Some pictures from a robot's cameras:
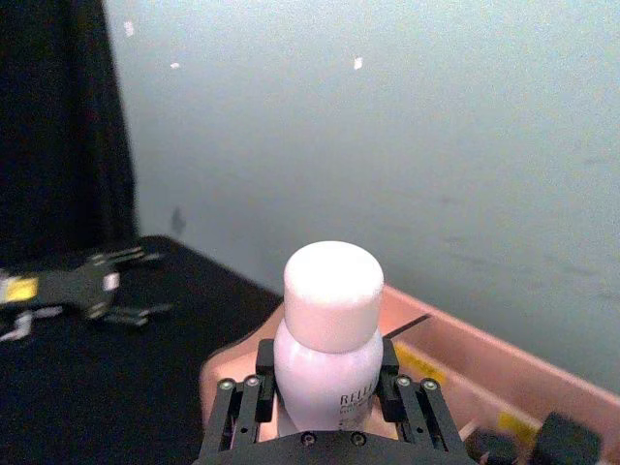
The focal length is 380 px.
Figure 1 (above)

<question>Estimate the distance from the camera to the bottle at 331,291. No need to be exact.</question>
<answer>It's about 115 millimetres away.</answer>
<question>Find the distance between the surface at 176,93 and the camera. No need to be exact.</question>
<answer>The surface at 176,93 sits about 748 millimetres away.</answer>
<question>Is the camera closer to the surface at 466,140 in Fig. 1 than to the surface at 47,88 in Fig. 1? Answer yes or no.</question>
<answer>Yes</answer>
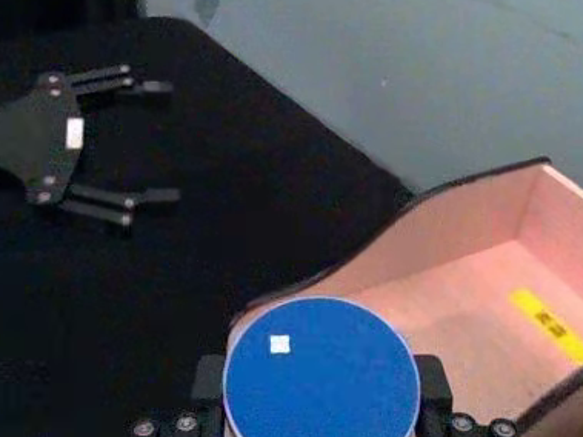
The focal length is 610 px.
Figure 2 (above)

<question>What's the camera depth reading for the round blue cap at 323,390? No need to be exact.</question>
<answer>I'd estimate 142 millimetres.</answer>
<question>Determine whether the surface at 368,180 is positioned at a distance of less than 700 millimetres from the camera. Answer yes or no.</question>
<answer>Yes</answer>
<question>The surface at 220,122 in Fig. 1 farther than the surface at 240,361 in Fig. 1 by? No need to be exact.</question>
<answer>Roughly 310 millimetres.</answer>
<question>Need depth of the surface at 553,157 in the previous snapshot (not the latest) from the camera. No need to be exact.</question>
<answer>331 millimetres from the camera.</answer>
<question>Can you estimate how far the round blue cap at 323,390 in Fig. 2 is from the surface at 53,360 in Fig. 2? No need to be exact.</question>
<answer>Close to 283 millimetres.</answer>
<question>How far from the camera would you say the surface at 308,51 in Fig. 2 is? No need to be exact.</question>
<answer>Around 608 millimetres.</answer>
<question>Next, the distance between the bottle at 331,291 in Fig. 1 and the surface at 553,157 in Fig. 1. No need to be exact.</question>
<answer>It's about 311 millimetres.</answer>
